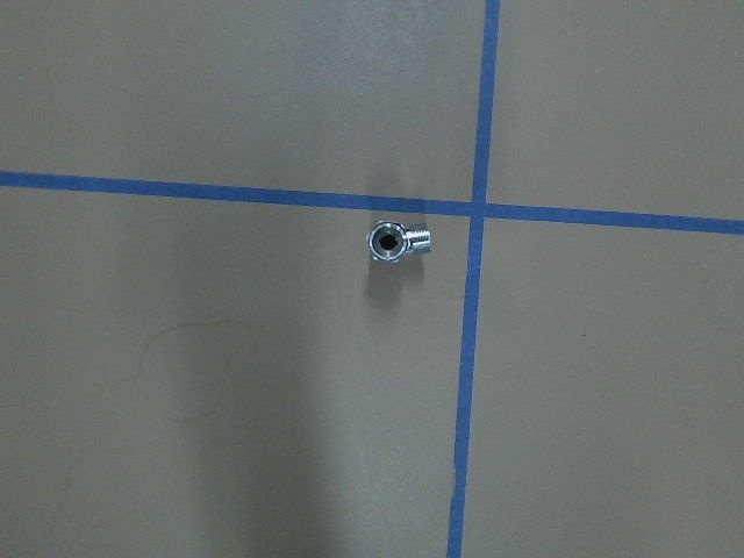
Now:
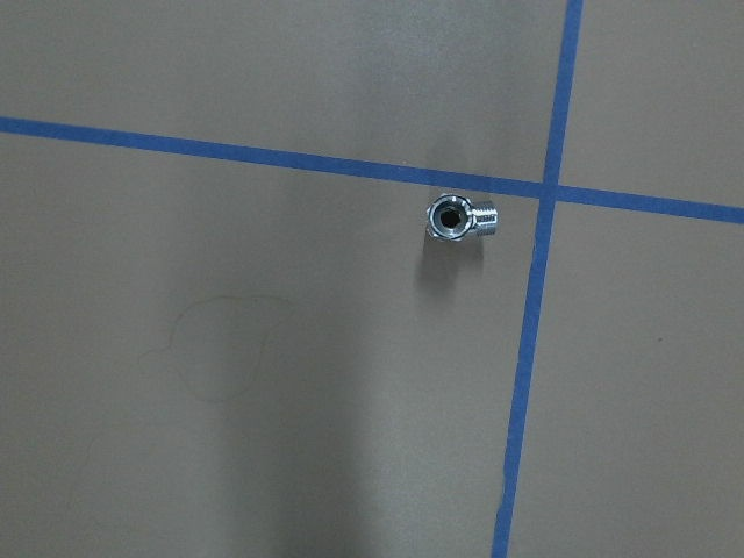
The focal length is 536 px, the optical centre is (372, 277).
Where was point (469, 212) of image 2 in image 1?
[403, 235]
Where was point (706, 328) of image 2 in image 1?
[624, 323]
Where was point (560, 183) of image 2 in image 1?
[488, 201]
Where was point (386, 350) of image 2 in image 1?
[341, 362]
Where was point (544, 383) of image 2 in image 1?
[485, 381]
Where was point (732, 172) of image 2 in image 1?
[638, 183]
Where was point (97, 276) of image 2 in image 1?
[66, 312]
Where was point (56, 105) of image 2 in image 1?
[17, 154]
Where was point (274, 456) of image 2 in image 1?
[245, 467]
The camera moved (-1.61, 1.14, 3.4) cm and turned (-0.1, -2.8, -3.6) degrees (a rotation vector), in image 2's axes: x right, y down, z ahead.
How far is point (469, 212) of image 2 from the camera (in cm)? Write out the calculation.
Match in image 1: (403, 235)
Lens distortion: small
Without the rotation = (403, 235) rotated by (0.1, 2.8, 3.6) degrees = (432, 237)
Parallax in x = 432 − 469 = -37 px
Pixels from centre = 432 − 372 = 60 px
Depth = (focal length × move right − pixels from centre × move ahead) ÷ parallax = (536 × (-1.61) − 60 × 3.4) ÷ (-37) = (-862.96 − 204) ÷ (-37) = -1066.96 ÷ (-37) = 28.8 cm
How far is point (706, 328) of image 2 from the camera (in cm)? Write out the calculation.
Match in image 1: (624, 323)
Lens distortion: small
Without the rotation = (624, 323) rotated by (0.1, 2.8, 3.6) degrees = (653, 340)
Parallax in x = 653 − 706 = -53 px
Pixels from centre = 653 − 372 = 281 px
Depth = (focal length × move right − pixels from centre × move ahead) ÷ parallax = (536 × (-1.61) − 281 × 3.4) ÷ (-53) = (-862.96 − 955.4) ÷ (-53) = -1818.36 ÷ (-53) = 34.3 cm
